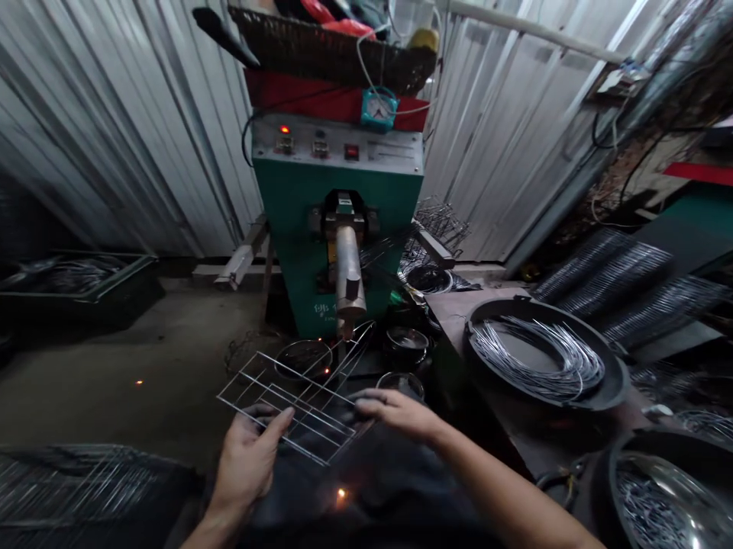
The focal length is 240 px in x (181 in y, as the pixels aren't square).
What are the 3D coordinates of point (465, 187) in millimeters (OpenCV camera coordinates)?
(511, -590, 1207)

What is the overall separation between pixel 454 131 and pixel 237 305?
1585 millimetres

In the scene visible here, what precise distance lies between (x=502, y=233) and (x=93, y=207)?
6.740ft

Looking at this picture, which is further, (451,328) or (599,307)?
(599,307)

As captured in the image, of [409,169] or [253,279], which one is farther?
[253,279]

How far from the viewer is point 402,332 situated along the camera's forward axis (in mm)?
1075

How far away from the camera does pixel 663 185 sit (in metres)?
1.540

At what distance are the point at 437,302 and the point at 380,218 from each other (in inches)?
17.07

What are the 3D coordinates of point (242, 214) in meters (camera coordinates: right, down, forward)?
(-0.584, -0.384, 1.255)

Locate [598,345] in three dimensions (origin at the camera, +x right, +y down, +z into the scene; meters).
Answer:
(0.645, 0.264, 0.595)

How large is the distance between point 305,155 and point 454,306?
677mm

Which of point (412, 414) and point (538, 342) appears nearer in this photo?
point (412, 414)

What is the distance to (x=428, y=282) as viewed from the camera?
1.207 meters

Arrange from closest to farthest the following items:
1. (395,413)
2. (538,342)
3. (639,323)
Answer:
(395,413) < (538,342) < (639,323)

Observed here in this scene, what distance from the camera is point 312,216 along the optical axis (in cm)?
55.9

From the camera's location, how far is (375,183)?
54.9 centimetres

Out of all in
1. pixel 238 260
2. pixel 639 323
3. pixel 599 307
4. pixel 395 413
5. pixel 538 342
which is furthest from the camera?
pixel 599 307

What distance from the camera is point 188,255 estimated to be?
1492mm

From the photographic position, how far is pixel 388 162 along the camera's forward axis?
1.737ft

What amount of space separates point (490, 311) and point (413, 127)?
2.282ft

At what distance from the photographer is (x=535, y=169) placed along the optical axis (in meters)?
1.193

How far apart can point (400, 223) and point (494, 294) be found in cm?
57.4

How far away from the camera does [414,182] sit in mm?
556
